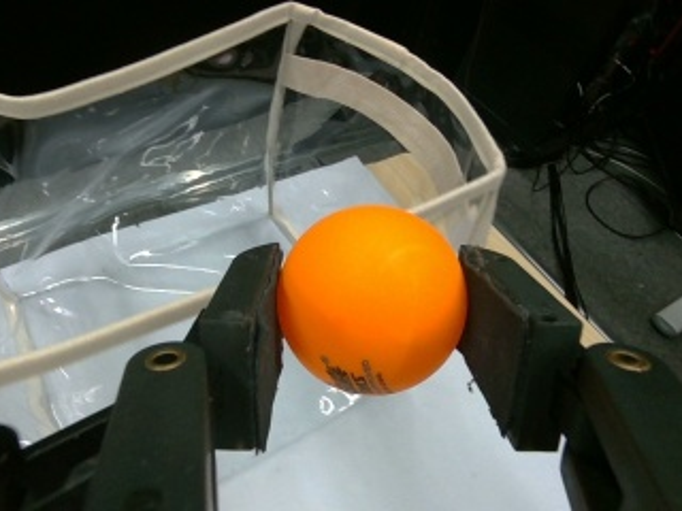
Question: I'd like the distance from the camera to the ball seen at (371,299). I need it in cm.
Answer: 7

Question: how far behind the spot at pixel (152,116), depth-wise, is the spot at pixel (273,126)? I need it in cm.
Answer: 9

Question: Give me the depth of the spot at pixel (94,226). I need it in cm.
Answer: 38

